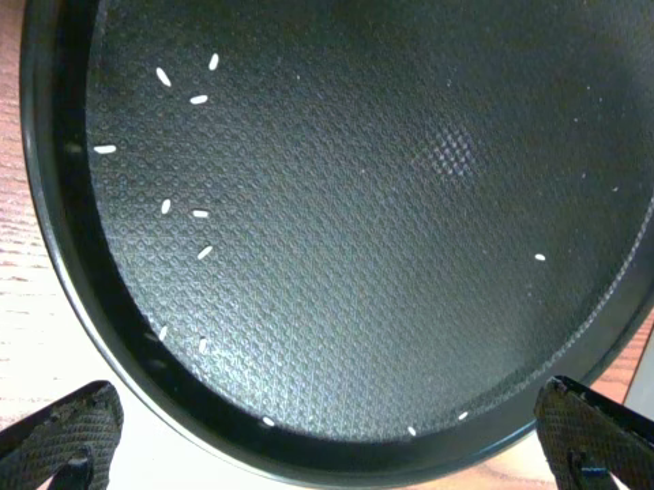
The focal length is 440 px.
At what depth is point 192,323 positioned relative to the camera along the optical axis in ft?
0.639

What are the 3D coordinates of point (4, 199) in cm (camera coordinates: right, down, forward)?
(-11.8, -1.7, 16.2)

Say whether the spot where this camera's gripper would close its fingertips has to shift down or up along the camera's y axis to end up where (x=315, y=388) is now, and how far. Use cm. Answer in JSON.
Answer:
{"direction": "down", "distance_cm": 4.0}

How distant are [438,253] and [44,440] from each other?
0.639 ft

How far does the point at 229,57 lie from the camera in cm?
17.2

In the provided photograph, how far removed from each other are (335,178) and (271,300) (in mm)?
63

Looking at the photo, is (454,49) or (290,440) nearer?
(454,49)

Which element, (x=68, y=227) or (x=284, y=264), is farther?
(x=284, y=264)

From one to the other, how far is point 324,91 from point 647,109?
20.6cm

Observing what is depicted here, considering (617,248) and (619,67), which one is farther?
(617,248)

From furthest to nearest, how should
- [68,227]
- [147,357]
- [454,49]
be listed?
1. [454,49]
2. [147,357]
3. [68,227]

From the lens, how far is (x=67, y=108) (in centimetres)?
15.3

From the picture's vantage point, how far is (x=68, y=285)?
15.6cm

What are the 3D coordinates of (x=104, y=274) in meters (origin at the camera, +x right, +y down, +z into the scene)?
(-0.087, 0.011, 0.173)

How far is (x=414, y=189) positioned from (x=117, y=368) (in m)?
0.152

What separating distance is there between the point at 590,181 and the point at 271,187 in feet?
0.631

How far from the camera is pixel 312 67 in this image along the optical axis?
184mm

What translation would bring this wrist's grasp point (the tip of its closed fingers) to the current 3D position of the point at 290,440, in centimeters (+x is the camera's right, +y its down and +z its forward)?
(-1.8, 6.6, 13.1)

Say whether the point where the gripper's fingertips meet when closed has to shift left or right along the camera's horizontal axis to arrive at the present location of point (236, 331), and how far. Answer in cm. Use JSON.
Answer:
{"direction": "left", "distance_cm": 4.1}

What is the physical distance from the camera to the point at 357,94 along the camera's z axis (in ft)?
0.639

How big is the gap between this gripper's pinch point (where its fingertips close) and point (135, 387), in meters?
0.112

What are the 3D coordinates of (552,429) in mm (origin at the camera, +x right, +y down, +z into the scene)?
(46, 38, 89)

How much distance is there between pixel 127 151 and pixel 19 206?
44 millimetres

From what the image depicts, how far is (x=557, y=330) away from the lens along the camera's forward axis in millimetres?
282

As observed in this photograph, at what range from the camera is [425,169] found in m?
0.217

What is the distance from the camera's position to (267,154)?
0.187m

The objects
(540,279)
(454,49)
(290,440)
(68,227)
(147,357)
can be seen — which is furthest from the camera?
(540,279)
